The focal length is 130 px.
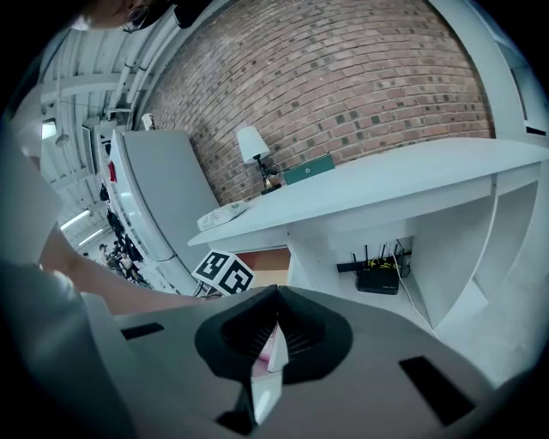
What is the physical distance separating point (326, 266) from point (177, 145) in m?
1.281

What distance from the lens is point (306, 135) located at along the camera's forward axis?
2.164 ft

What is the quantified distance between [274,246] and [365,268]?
82.8 centimetres

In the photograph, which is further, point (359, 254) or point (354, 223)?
point (359, 254)

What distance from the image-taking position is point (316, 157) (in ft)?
2.281

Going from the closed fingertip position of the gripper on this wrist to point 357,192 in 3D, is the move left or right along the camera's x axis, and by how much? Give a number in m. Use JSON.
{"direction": "right", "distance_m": 0.129}

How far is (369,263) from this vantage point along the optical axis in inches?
29.93

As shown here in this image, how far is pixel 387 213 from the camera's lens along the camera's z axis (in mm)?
190

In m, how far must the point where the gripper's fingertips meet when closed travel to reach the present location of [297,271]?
0.249

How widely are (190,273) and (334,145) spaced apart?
1.163m

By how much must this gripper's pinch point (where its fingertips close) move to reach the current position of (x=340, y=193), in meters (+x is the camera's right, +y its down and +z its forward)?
(0.117, -0.096, 0.091)

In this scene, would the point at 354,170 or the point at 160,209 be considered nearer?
the point at 354,170

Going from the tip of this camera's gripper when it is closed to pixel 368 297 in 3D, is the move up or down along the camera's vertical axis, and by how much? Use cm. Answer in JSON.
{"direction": "down", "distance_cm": 42.3}

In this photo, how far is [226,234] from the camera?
11.21 inches

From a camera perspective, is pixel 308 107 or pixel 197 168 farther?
pixel 197 168

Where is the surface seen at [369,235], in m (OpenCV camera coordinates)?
(0.585, 0.100, 0.692)

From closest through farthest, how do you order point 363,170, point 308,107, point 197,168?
point 363,170
point 308,107
point 197,168

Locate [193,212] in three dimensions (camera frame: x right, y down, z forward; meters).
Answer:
(-0.577, -0.050, 0.822)

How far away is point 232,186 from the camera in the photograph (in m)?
1.002

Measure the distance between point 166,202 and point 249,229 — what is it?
0.758 metres

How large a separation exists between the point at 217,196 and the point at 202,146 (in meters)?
0.463

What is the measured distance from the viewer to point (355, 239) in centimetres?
73.9

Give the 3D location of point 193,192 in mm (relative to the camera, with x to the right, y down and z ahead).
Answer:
(-602, -199, 849)

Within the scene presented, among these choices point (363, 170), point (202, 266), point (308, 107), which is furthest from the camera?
point (308, 107)

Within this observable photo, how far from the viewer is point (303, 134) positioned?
66.2cm

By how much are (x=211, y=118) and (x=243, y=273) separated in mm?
1150

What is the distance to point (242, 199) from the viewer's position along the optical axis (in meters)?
1.021
